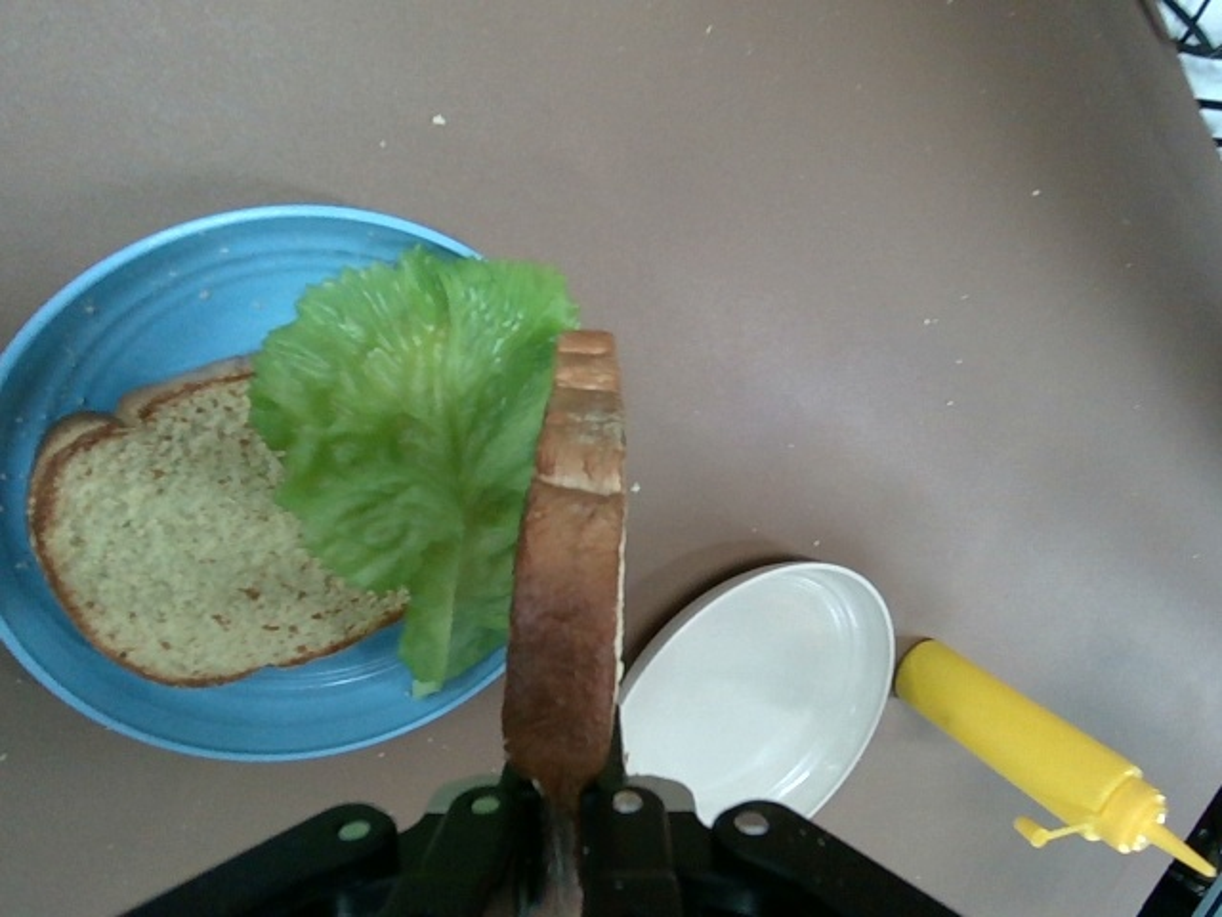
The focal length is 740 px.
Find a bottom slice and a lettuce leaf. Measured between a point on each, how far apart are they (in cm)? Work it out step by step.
Bottom slice: pixel (182, 545), depth ≈ 23.9 cm
Lettuce leaf: pixel (411, 451), depth ≈ 20.1 cm
Gap across the image ≈ 9.1 cm
Depth gap = 23.9 - 20.1 = 3.8 cm
Straight-line distance = √(gap across the image² + depth gap²) = √(9.1² + 3.8²) = 9.9 cm
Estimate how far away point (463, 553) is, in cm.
20.7
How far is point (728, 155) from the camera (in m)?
0.31
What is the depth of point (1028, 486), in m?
0.51
